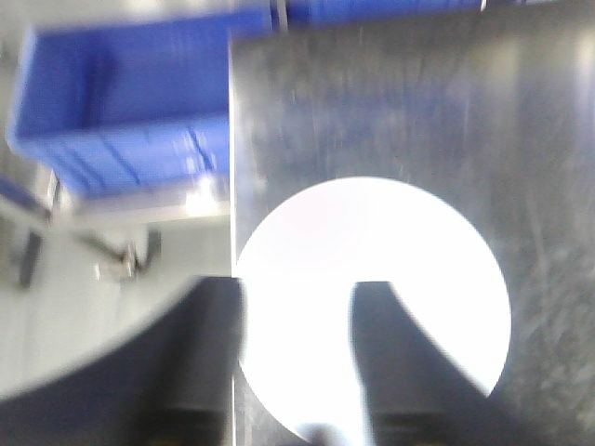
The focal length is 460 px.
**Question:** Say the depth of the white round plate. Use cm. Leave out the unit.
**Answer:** 33

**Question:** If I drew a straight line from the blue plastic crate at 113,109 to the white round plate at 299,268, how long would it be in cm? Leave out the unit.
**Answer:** 75

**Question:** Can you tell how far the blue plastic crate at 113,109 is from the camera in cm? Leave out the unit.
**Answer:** 94

